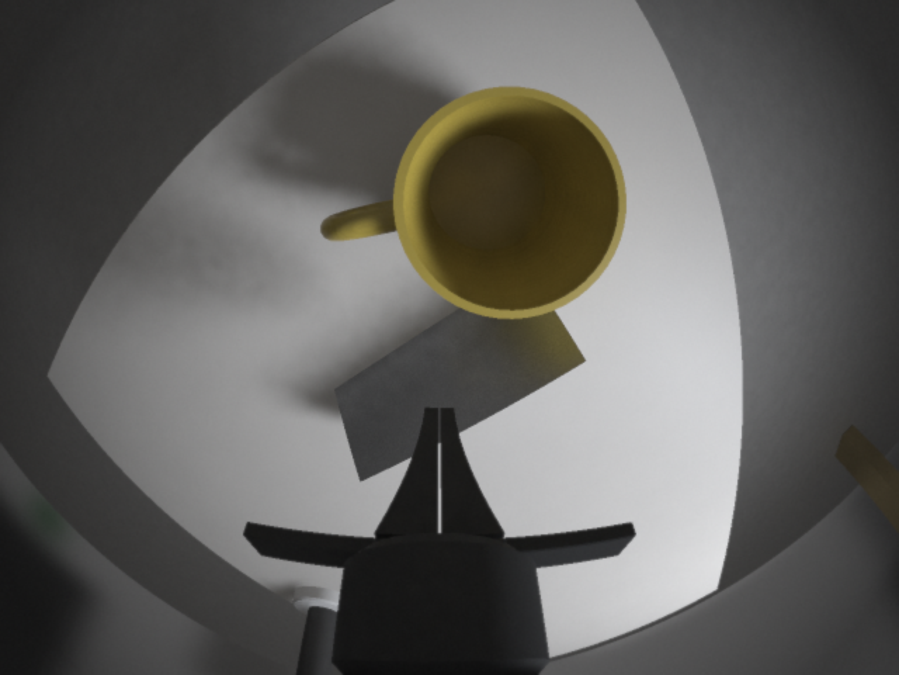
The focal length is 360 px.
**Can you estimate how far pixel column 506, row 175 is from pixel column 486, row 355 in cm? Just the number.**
9.7

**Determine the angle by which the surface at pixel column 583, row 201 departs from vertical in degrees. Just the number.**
4

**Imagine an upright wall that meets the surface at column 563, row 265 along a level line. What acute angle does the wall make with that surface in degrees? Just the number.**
2

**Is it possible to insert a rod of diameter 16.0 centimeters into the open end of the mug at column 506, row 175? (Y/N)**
N

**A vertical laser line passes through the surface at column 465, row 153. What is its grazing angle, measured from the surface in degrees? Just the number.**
90

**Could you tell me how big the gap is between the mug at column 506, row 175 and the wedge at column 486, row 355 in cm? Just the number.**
1.4

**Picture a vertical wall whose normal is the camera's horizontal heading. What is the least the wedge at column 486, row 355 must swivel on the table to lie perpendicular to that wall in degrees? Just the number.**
59

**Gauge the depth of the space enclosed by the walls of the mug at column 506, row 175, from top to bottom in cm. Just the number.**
7.4

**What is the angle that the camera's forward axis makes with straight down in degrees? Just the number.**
26

